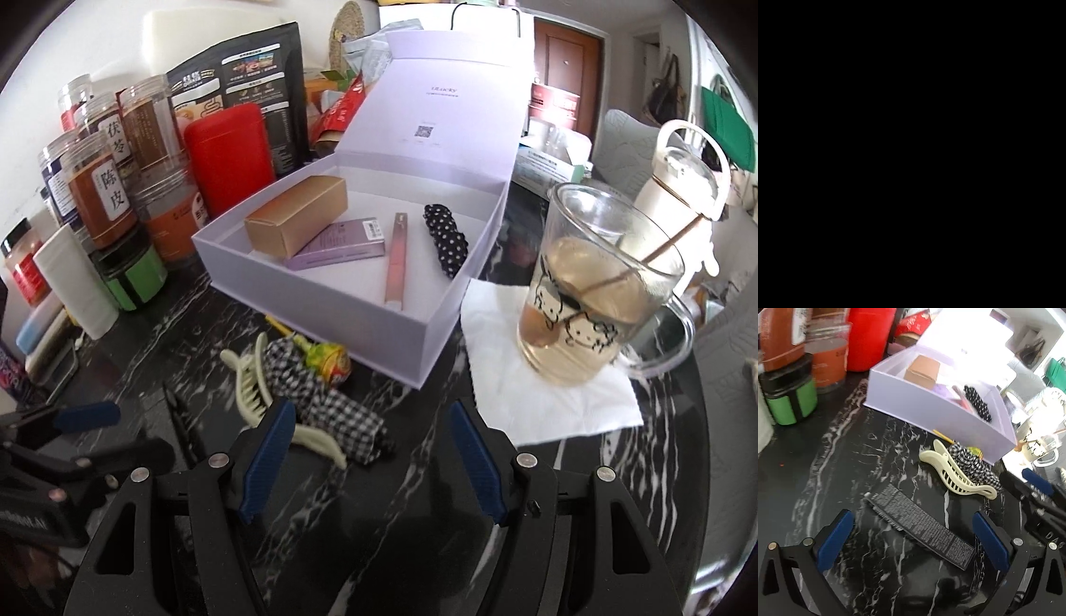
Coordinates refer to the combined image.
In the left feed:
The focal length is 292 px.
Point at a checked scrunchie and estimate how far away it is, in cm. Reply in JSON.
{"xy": [327, 408], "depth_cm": 14.3}
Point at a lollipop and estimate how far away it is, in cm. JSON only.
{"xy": [327, 358], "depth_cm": 16.5}
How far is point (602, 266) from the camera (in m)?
0.095
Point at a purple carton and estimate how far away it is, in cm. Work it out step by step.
Pixel: (339, 244)
Opposite edges: (302, 249), (383, 235)
Apparent size = sqrt((383 - 302)^2 + (249 - 235)^2) = 82 px
Physical size: about 7.3 cm
Distance from the camera = focal length * physical size / apparent size = 292 * 7.3 / 82 = 26.0 cm
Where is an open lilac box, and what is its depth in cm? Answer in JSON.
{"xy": [351, 327], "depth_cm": 17.0}
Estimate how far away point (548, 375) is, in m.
0.162
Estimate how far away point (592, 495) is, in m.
0.054
